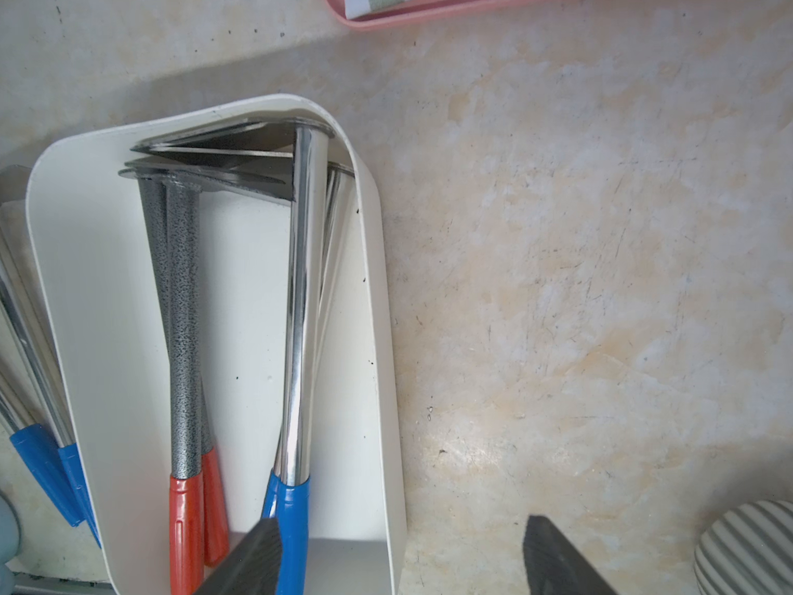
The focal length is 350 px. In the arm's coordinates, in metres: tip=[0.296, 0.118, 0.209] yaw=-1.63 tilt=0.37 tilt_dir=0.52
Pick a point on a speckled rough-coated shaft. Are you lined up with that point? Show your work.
Speckled rough-coated shaft: pixel (181, 192)
Going straight down, the gripper lands at: (457, 348)
Gap right in the picture ≈ -0.206 m
Gap up in the picture ≈ 0.112 m
Picture right, in the arm's axes = (cos(yaw), sin(yaw)) = (cos(-1.63), sin(-1.63)) = (-0.059, -0.998)
Picture up, in the arm's axes = (-sin(yaw), cos(yaw)) = (0.998, -0.059)
Move = gap right × picture right + gap up × picture up = -0.206 × (-0.059, -0.998) + 0.112 × (0.998, -0.059) = (0.124, 0.199) m
Goal = tip + move = (0.296, 0.118) + (0.124, 0.199) = (0.420, 0.317) m
Distance to move = √(0.124² + 0.199²) = 0.234 m
Lined up (within 0.02 m)? 0.234 ≥ 0.02, so no
